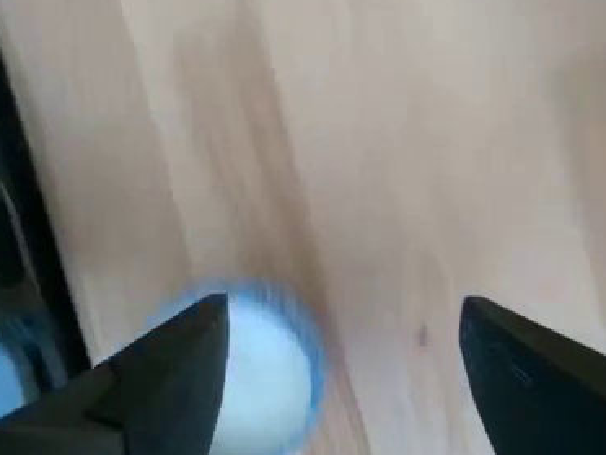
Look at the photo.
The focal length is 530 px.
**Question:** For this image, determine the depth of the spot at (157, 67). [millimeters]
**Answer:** 191

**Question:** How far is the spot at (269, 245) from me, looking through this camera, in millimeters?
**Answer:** 194

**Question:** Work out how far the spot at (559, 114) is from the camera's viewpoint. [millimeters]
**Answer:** 185

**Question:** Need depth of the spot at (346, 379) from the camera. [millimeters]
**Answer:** 197

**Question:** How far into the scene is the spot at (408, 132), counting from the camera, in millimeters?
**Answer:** 188

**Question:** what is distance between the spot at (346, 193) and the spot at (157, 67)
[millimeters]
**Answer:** 82

